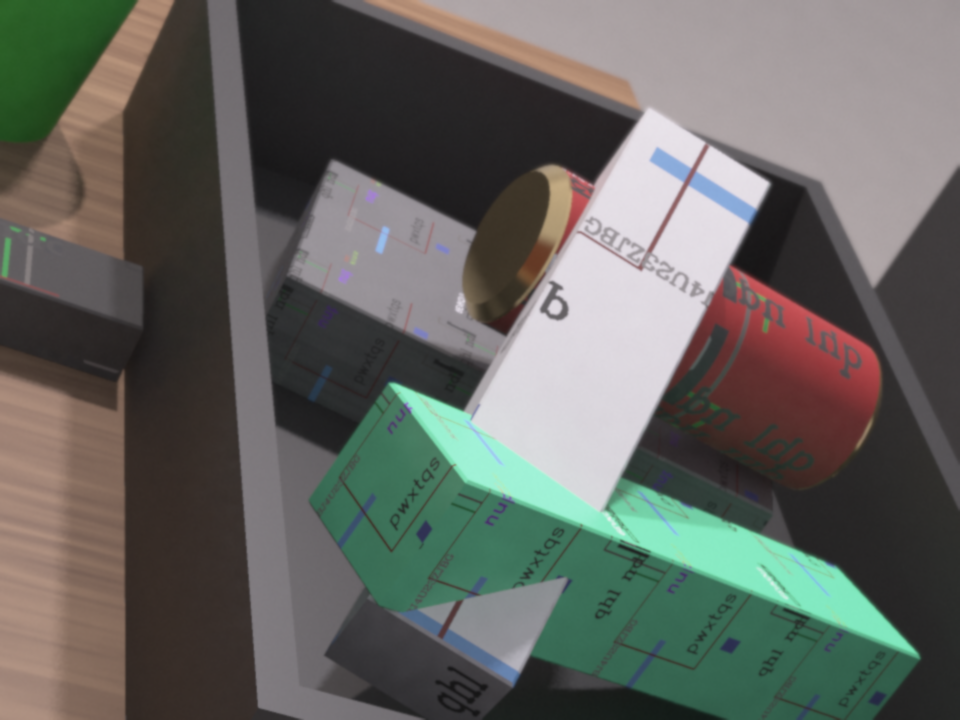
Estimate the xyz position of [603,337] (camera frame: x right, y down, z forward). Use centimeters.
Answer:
(3.4, -0.6, 61.8)

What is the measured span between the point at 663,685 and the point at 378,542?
4.16 inches

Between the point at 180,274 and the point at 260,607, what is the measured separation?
180 mm

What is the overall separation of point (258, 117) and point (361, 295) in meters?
0.135

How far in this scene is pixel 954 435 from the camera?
3.580 ft

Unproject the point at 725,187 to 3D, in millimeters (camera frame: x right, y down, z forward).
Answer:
(72, -51, 657)

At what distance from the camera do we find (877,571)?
73.8cm

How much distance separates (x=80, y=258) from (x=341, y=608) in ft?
0.453

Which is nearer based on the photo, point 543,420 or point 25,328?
point 543,420

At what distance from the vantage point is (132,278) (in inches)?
27.12

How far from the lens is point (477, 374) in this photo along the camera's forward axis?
0.707 m

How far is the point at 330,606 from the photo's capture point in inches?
25.14

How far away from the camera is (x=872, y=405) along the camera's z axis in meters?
0.709

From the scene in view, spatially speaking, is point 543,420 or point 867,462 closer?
point 543,420

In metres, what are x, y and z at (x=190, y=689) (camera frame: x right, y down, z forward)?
(-0.068, 0.077, 0.525)

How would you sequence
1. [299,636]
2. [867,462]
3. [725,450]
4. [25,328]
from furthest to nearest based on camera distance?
[867,462]
[725,450]
[25,328]
[299,636]

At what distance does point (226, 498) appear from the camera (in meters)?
0.546

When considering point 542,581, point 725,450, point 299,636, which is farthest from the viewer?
point 725,450

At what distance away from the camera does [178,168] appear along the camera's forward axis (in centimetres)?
70.5

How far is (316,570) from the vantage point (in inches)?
25.54

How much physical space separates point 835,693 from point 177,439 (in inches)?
8.19

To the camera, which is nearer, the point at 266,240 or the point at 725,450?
the point at 725,450

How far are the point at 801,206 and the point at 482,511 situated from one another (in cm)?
34.6
